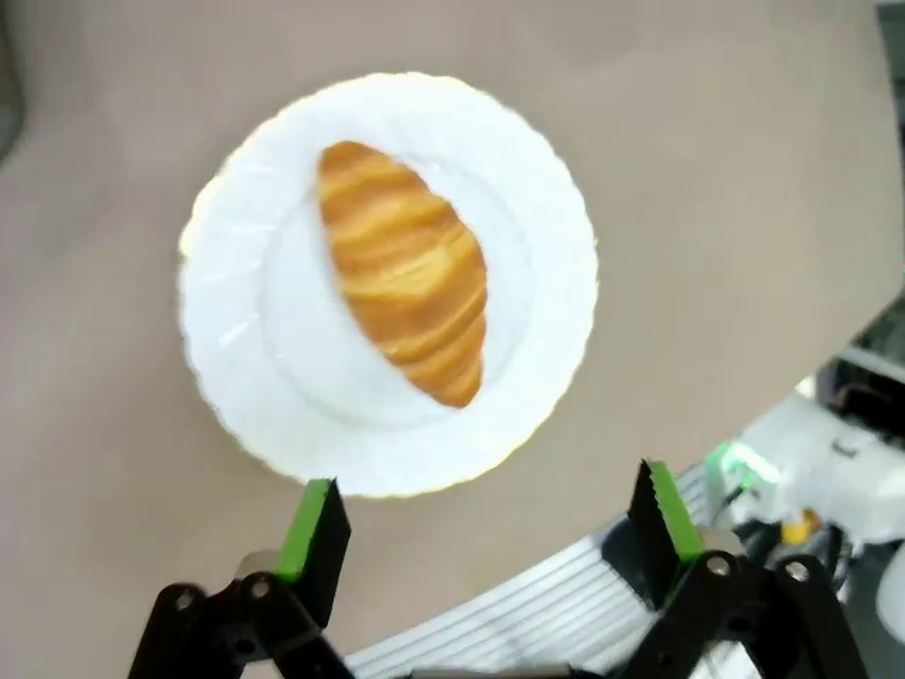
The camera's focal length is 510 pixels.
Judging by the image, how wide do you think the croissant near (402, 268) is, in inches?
approximately 2.6 inches
